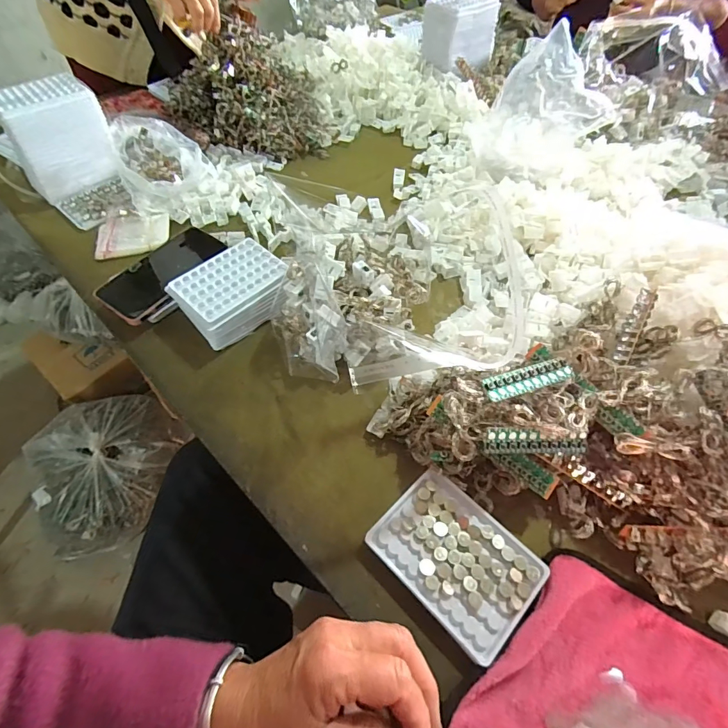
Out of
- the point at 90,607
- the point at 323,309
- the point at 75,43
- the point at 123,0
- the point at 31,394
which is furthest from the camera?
the point at 31,394

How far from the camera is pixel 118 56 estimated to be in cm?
85.3

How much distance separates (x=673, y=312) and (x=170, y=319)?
56.3 centimetres

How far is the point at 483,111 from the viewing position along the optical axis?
755 mm

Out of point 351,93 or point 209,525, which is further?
point 351,93

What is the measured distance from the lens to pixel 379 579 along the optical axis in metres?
0.351

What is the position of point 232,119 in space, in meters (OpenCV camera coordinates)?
(-0.237, -0.441, 0.739)

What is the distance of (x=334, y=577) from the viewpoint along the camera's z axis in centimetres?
35.6

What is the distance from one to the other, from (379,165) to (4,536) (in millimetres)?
1249

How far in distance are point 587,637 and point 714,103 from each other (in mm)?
869

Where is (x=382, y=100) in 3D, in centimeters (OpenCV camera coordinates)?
(3.6, -52.7, 81.9)

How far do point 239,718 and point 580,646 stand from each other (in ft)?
0.850

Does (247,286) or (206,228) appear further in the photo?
(206,228)

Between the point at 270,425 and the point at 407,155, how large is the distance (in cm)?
58.3

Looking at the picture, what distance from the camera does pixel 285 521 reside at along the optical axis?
1.254 feet

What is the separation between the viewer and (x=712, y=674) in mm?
311

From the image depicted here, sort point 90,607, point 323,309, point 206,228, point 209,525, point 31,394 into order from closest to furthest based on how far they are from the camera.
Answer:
1. point 323,309
2. point 209,525
3. point 206,228
4. point 90,607
5. point 31,394

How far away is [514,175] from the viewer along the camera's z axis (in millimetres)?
613

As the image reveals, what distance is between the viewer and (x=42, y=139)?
0.616m

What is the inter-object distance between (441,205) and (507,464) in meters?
0.405

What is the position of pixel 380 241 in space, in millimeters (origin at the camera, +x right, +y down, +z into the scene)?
(24, -182, 611)

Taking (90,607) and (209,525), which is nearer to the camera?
(209,525)

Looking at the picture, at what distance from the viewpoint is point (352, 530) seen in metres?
0.377
